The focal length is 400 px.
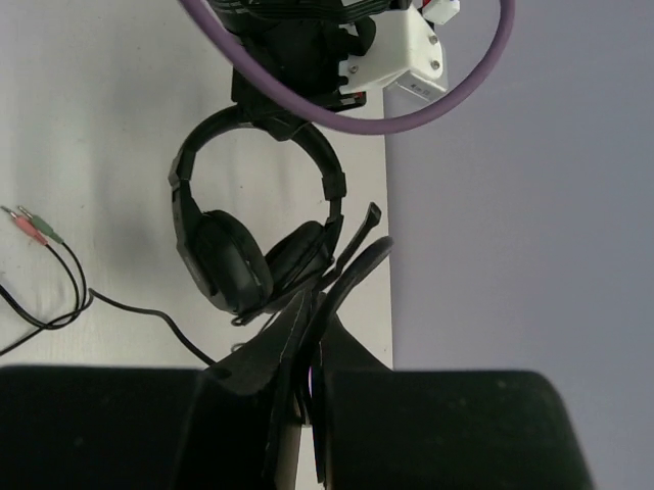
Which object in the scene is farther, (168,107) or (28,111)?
(168,107)

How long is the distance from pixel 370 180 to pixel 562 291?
13.66 inches

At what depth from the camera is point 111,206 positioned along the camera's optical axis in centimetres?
42.2

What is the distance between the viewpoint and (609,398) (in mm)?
520

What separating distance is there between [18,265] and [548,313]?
640mm

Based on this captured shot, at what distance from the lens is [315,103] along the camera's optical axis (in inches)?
11.40

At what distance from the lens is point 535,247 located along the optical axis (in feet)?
1.888

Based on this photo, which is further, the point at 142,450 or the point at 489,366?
the point at 489,366

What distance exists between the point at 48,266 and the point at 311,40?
1.071 ft

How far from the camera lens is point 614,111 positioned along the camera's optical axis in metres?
0.497

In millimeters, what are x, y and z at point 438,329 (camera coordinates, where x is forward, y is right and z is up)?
(696, 194, -136)

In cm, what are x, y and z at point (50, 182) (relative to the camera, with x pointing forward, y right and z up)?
(38.4, -26.8, 6.7)

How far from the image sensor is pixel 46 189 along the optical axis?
382 millimetres

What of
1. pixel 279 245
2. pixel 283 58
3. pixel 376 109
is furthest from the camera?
pixel 376 109

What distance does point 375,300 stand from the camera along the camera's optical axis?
71.9 centimetres

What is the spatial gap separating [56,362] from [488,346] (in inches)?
22.78

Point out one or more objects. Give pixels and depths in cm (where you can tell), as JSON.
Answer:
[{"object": "headphones", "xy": [240, 255], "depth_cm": 30.4}, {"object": "white wall", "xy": [511, 255], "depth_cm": 60.1}, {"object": "boom mic", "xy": [363, 231]}]

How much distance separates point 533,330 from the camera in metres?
0.583
